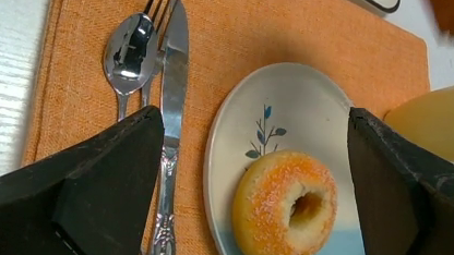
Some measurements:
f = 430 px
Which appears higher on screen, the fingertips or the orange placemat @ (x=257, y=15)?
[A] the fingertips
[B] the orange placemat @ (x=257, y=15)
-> [B] the orange placemat @ (x=257, y=15)
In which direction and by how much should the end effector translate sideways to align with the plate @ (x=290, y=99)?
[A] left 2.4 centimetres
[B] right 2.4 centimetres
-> [B] right 2.4 centimetres
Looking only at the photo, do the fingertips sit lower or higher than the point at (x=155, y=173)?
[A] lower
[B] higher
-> [B] higher
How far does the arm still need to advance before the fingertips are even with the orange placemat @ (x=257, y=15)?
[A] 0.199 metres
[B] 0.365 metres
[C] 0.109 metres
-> [A] 0.199 metres
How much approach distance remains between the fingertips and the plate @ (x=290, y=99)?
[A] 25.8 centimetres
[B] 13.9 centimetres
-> [B] 13.9 centimetres
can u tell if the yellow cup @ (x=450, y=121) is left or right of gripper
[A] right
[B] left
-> [A] right
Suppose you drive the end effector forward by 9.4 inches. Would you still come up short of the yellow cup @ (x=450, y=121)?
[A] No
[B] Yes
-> [A] No
